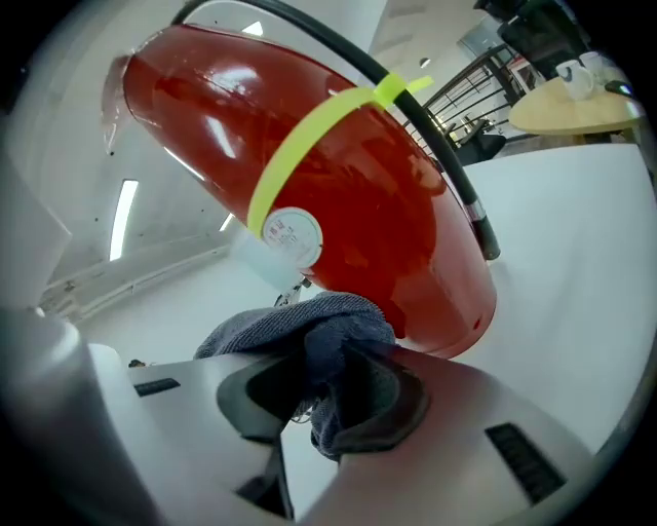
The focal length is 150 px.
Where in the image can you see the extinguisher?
(349, 205)

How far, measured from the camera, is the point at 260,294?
16.907ft

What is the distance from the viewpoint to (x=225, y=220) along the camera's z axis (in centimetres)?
397.6

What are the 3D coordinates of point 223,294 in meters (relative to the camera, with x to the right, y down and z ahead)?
(-2.976, 0.958, 3.913)

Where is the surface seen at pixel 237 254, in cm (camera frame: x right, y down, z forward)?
(-333.7, -24.7, 531.4)

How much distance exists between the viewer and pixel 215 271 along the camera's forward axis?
13.786ft

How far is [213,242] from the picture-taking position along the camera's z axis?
458.7 cm

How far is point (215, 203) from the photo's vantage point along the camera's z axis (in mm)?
4023

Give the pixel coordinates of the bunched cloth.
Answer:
(308, 329)

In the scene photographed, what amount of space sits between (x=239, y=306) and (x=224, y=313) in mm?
593

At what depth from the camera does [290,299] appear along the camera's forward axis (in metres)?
4.356

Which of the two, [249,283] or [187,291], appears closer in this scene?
[187,291]

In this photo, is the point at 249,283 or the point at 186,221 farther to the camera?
the point at 249,283

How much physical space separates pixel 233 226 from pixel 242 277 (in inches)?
74.41

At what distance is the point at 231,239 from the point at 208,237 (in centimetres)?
84.0

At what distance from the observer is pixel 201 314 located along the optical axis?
2965 mm

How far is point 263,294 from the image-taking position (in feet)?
17.283

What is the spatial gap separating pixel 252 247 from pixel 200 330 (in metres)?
3.305
